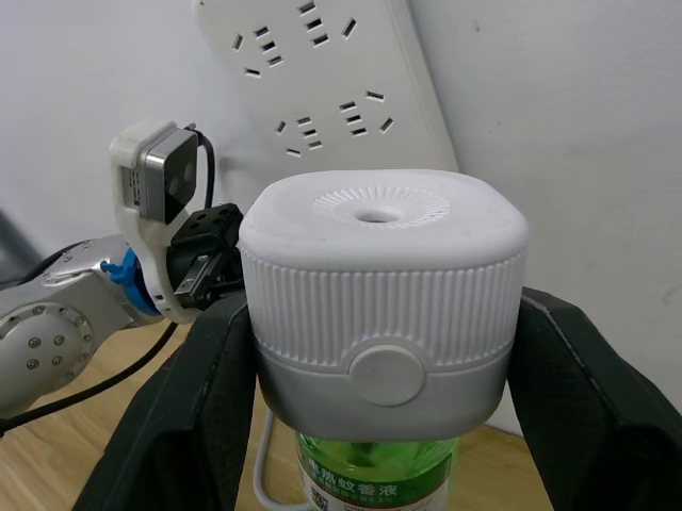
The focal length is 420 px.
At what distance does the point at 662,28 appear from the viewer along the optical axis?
152mm

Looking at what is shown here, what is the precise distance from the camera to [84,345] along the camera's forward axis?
0.770ft

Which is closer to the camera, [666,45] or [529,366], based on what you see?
[529,366]

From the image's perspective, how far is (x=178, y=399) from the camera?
0.061 m

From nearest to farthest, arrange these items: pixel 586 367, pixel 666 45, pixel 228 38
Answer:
pixel 586 367
pixel 666 45
pixel 228 38

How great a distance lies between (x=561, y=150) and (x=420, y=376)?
0.534 feet

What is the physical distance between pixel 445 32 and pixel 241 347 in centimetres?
17.1

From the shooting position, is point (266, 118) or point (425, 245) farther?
point (266, 118)

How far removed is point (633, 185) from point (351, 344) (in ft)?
0.583

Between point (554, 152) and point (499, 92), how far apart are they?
0.126 ft

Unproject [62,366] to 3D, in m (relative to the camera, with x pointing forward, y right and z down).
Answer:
(0.229, -0.156, 0.062)

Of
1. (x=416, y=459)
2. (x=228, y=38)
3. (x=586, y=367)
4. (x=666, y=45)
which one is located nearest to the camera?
(x=586, y=367)

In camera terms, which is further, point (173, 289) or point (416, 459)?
point (173, 289)

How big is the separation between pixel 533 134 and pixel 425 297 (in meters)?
0.158

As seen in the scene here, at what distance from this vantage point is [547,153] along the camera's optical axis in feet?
0.636

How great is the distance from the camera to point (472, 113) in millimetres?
197

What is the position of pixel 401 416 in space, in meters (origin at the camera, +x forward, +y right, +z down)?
(0.077, 0.011, 0.030)

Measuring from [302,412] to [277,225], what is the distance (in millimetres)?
37

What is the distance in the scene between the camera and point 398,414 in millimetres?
77

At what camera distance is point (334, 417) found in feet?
0.261

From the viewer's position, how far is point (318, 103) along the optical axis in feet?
0.654

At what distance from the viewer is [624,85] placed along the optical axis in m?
0.166

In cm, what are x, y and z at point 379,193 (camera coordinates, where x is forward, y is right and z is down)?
(9.7, 0.9, -1.5)
